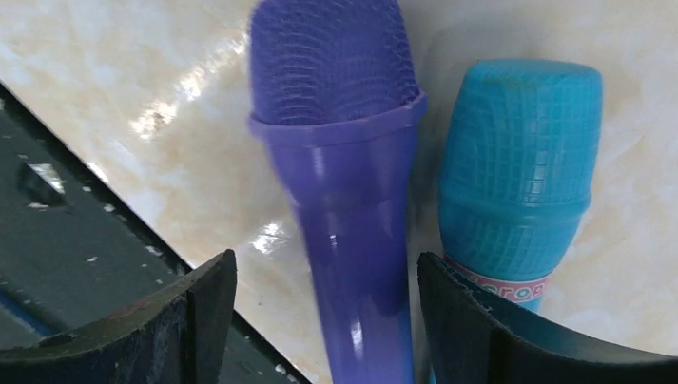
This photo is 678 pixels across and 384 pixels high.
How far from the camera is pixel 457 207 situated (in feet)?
0.410

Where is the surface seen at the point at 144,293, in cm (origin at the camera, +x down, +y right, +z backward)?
(4.1, -7.9, -16.5)

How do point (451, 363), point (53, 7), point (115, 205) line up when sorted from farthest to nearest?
point (115, 205) > point (53, 7) > point (451, 363)

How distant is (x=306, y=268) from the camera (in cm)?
16.7

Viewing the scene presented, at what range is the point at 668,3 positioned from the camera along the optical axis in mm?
136

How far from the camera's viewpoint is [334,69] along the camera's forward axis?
0.339ft

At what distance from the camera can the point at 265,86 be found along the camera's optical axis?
0.107 metres

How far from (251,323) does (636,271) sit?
0.168 meters

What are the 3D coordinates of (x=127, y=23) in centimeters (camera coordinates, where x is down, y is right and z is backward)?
(-5.3, -6.7, -13.0)

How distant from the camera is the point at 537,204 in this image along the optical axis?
0.113m

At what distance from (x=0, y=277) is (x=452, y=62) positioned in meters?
0.188

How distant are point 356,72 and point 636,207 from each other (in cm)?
13.5

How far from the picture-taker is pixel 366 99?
0.105m

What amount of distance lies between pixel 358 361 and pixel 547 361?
0.085 meters

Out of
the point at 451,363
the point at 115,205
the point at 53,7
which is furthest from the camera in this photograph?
the point at 115,205

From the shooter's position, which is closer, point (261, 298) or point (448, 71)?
point (448, 71)

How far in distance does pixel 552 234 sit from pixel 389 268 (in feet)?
0.157

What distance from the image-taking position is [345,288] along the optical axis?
12.4cm

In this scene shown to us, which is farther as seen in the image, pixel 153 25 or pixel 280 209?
pixel 280 209

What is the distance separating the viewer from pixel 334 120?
0.103 m

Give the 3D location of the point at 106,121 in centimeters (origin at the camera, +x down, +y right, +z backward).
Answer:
(-2.4, -8.0, -14.1)

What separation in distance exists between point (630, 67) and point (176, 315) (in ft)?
0.537

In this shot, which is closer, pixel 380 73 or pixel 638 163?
pixel 380 73
